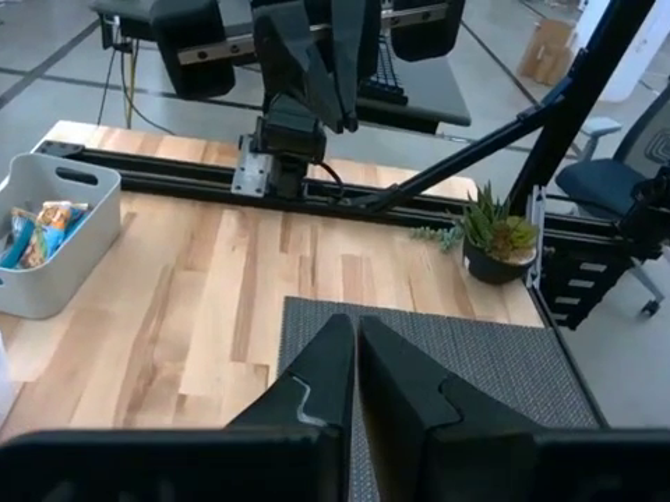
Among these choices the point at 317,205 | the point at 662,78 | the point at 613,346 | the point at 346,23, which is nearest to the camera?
the point at 346,23

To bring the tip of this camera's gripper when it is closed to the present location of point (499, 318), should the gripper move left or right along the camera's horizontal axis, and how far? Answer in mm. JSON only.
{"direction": "right", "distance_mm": 211}

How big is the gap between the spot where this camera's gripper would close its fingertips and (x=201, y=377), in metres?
0.390

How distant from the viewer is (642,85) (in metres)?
3.878

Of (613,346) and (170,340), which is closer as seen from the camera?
(170,340)

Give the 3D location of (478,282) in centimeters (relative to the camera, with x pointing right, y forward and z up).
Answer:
(20.3, 65.5, -4.5)

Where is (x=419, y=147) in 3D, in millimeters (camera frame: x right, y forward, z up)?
(492, 2688, 610)

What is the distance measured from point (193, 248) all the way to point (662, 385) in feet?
6.078

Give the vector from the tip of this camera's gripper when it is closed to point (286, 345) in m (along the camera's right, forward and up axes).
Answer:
(-0.060, 0.398, -0.086)

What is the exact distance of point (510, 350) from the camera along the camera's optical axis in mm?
567

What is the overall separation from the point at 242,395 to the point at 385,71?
77.6cm

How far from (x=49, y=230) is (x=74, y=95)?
8.127 feet

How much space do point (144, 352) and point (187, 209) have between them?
252 mm

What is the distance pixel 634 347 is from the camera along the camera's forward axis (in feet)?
6.006

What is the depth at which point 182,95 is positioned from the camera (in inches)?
11.19

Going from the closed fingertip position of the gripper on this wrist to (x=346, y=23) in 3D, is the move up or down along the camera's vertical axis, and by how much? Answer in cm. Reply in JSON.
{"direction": "up", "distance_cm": 14.7}

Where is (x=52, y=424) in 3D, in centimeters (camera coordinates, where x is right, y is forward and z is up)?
(-25.5, 39.1, -15.7)

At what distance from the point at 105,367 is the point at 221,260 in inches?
7.83

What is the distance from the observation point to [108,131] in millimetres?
763

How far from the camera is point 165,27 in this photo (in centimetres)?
24.7

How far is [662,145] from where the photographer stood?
76.88 inches

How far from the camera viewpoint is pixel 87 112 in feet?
7.880

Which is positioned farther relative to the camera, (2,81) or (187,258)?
(2,81)

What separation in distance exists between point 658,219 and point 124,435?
0.884 metres

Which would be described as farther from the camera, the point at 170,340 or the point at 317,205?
the point at 317,205

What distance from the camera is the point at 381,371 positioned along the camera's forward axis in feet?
0.261

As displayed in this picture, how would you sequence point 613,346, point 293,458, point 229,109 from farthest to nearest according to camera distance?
point 229,109 > point 613,346 > point 293,458
